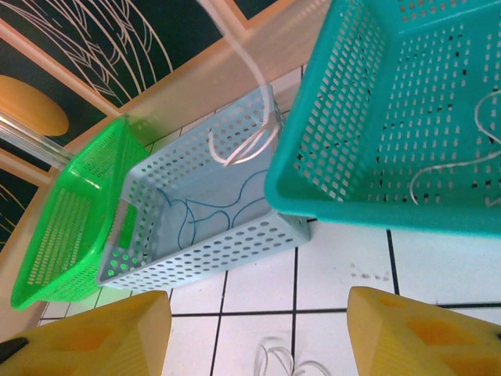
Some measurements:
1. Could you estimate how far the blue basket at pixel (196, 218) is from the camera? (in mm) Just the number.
482
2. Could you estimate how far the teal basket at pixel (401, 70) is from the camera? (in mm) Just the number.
378
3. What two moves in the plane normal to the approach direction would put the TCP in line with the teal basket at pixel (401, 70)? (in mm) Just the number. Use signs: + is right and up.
(183, 36)
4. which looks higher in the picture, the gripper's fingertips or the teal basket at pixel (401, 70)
the teal basket at pixel (401, 70)
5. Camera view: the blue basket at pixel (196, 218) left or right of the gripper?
left
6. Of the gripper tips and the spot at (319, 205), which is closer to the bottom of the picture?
the gripper tips
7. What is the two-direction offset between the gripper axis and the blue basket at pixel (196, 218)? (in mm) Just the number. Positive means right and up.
(-88, -181)
